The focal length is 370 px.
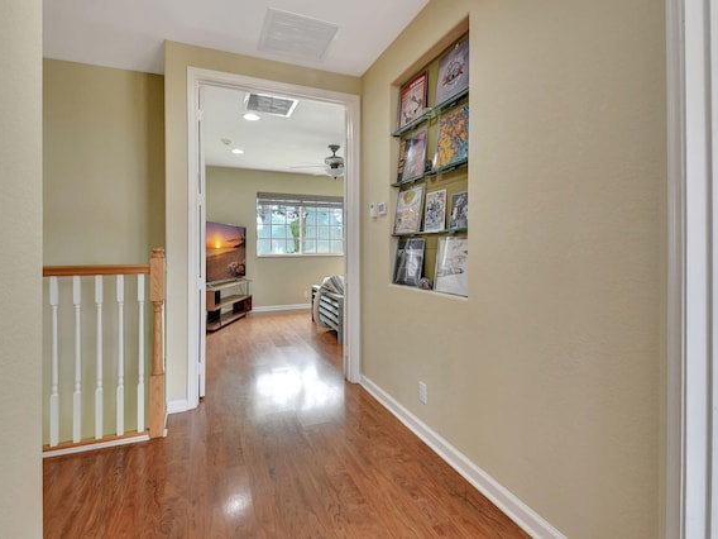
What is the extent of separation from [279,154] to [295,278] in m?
2.39

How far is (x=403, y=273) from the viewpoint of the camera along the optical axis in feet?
8.41

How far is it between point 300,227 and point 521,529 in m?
6.28

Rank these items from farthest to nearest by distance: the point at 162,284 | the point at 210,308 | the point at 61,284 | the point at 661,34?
the point at 210,308
the point at 61,284
the point at 162,284
the point at 661,34

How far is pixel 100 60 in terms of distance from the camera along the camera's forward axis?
111 inches

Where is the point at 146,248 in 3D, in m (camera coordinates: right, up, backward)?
(-1.80, 0.18, -3.10)

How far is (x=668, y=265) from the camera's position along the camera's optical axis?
100 cm

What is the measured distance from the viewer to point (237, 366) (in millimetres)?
3603

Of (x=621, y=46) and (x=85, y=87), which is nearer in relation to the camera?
(x=621, y=46)

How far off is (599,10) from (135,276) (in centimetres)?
327

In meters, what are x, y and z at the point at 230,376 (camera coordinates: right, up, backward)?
(-1.16, -0.96, -3.30)

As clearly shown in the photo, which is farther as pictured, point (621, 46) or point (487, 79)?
point (487, 79)

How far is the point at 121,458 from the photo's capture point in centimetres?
197

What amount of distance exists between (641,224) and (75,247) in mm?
3618

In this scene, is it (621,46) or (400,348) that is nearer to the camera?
(621,46)

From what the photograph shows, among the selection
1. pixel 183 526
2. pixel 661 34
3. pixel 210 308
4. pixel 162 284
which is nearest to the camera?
pixel 661 34

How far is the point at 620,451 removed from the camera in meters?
1.14

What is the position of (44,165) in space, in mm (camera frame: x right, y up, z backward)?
(-2466, 818, -2869)

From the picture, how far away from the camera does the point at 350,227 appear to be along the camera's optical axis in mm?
3031

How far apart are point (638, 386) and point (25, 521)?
1656 millimetres

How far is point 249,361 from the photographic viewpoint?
3.77 meters

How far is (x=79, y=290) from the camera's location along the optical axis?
2.02m

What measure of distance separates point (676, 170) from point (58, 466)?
287 centimetres
